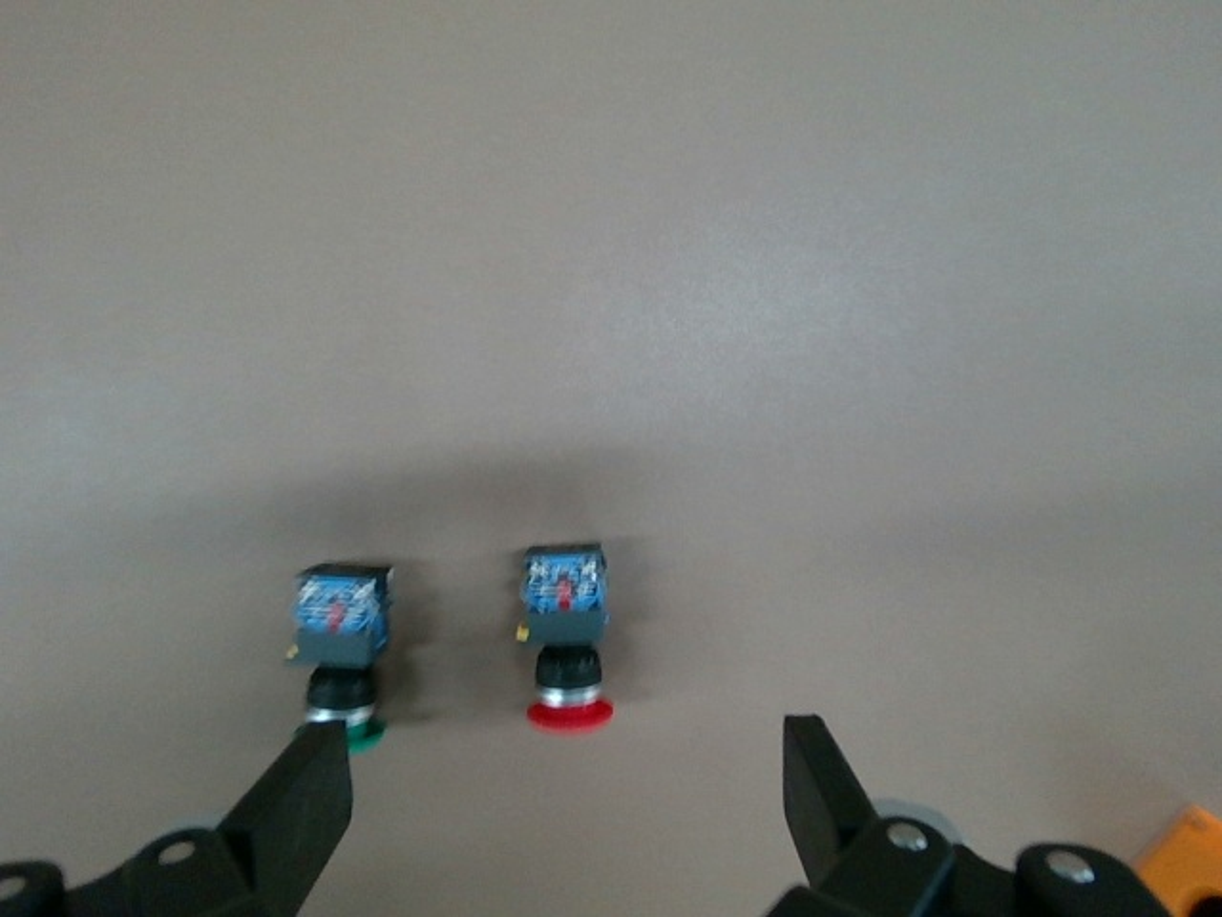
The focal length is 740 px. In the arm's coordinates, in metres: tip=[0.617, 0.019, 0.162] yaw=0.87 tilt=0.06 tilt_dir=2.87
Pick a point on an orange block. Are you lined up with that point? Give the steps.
Orange block: at (1180, 868)
Spot straight below the gripper: (595, 579)
Error right in the image ≈ 0.263 m
Error up in the image ≈ -0.138 m
Image right, in the arm's axes = (cos(yaw), sin(yaw)) = (cos(0.87), sin(0.87)) = (0.645, 0.764)
Image up, in the arm's axes = (-sin(yaw), cos(yaw)) = (-0.764, 0.645)
Move = error right · image right + error up · image up = 0.263 · (0.645, 0.764) + (-0.138) · (-0.764, 0.645) = (0.275, 0.112) m
Target = tip + move = (0.617, 0.019) + (0.275, 0.112) = (0.892, 0.131) m
Distance to move = √(0.275² + 0.112²) = 0.297 m
Lined up (within 0.02 m)? 0.297 ≥ 0.02, so no
